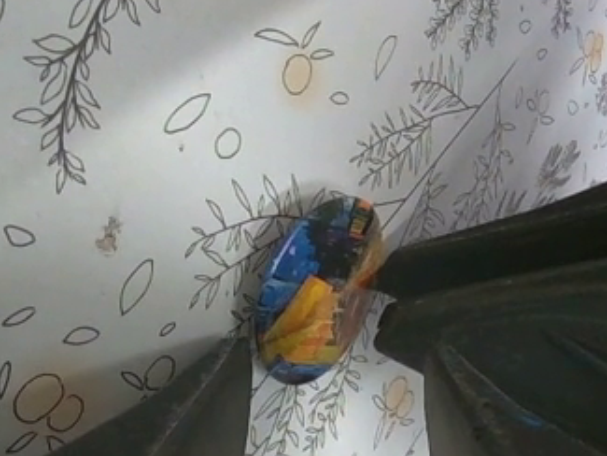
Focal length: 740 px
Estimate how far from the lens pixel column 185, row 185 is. 0.135 m
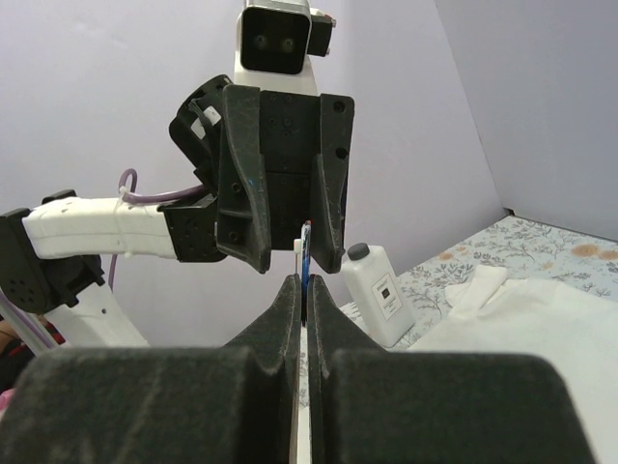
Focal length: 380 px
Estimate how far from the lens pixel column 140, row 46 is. 0.692 m
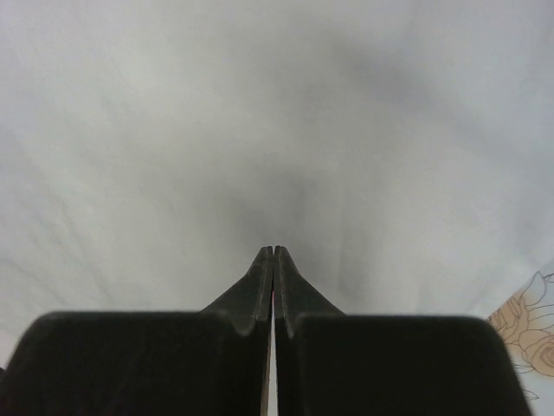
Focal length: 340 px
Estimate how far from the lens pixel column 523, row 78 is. 0.118 m
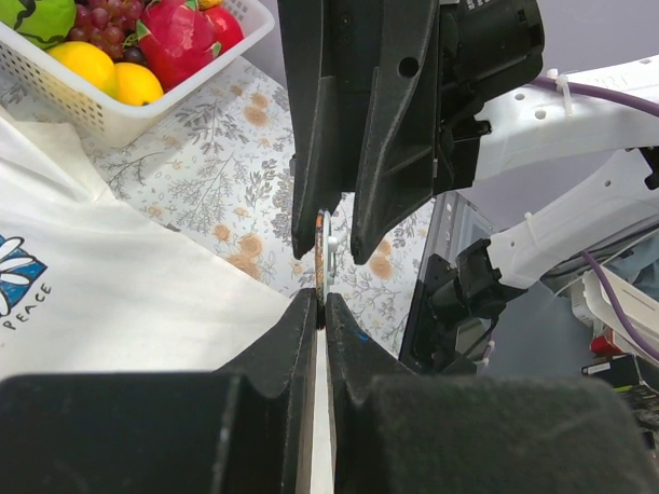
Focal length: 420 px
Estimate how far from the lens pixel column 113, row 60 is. 0.495 m
